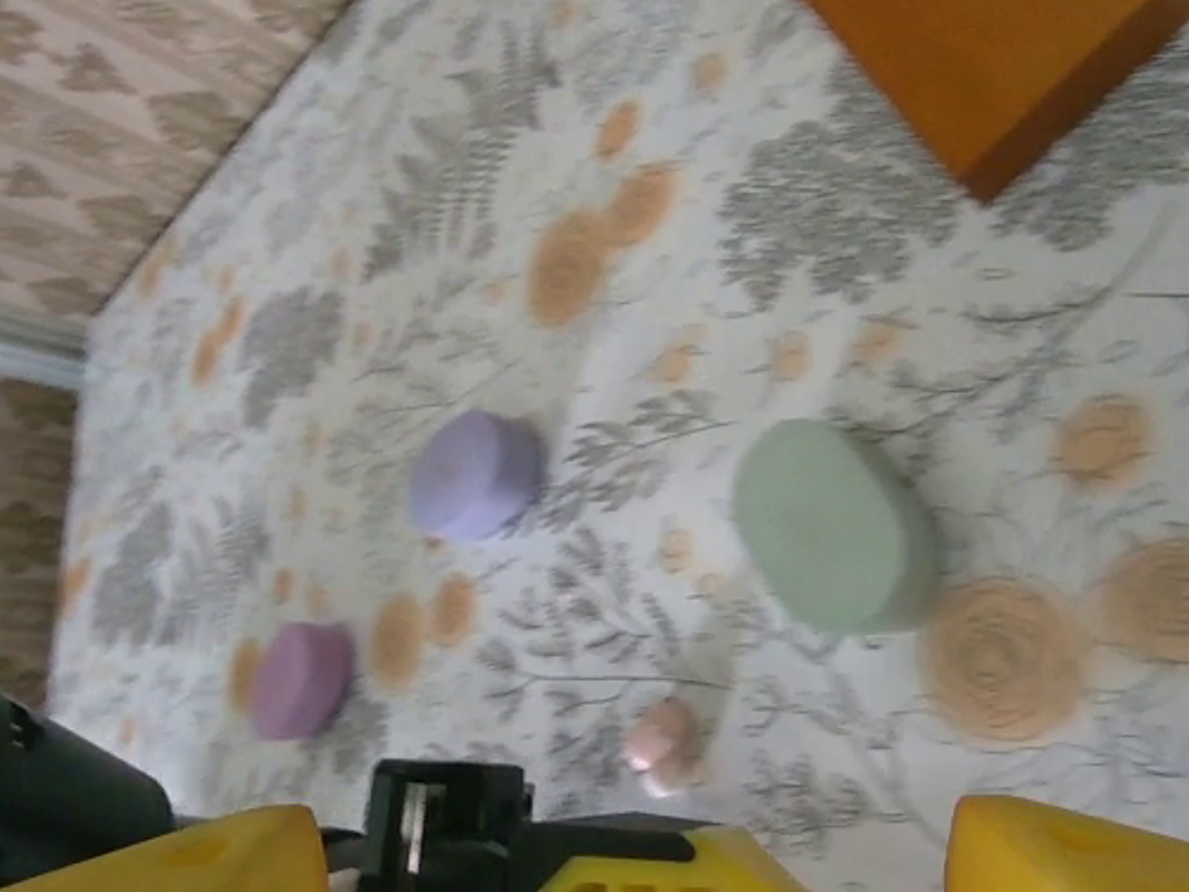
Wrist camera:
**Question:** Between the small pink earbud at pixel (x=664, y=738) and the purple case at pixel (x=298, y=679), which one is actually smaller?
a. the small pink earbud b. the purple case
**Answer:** a

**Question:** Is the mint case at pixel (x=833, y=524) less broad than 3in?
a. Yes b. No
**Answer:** a

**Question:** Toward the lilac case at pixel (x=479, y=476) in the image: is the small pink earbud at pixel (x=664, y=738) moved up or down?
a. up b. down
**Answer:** a

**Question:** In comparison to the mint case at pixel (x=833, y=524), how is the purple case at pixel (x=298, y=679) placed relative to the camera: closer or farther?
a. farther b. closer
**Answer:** a

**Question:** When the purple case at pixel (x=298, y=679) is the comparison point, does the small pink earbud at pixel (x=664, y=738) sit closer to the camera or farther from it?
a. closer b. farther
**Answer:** a

